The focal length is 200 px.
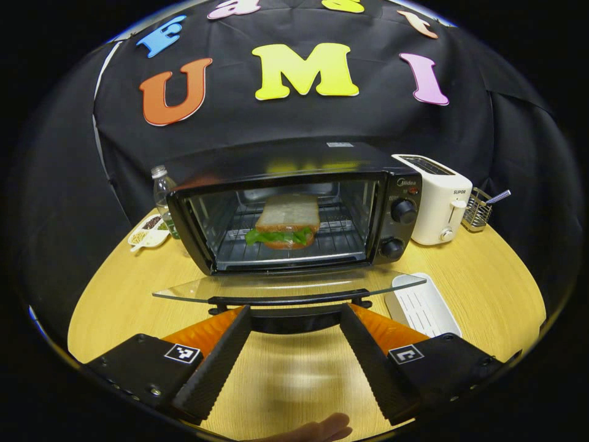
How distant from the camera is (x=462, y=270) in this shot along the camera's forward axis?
0.846 ft

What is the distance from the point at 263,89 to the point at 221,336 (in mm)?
689

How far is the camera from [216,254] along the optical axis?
30.1cm

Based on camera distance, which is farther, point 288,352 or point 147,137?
point 147,137

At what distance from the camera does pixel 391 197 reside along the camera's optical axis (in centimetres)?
21.7

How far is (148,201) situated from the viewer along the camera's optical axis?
0.679 m

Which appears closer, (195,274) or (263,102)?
(195,274)

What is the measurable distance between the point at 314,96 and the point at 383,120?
0.243m

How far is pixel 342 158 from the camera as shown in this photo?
0.846ft

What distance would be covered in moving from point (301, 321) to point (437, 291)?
0.665 ft

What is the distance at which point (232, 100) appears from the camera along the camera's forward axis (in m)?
0.506

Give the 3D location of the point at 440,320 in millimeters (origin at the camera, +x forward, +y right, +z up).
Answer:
(174, 196, -151)

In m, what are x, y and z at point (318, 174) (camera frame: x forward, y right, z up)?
(0.205, 0.025, 0.057)

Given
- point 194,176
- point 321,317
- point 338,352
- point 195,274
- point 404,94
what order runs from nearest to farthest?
point 321,317 → point 338,352 → point 194,176 → point 195,274 → point 404,94

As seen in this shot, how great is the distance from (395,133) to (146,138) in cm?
90.9

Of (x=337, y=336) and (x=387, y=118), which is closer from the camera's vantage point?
(x=337, y=336)

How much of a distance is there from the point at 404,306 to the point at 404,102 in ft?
2.265

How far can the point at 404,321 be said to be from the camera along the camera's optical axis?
181 mm

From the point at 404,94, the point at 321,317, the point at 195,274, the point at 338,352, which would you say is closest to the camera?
the point at 321,317

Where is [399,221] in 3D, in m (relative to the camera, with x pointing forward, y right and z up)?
(0.229, 0.136, 0.000)

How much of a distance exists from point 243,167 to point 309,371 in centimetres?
31.2

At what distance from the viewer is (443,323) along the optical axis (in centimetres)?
16.8

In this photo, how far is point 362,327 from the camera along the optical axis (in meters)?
0.100
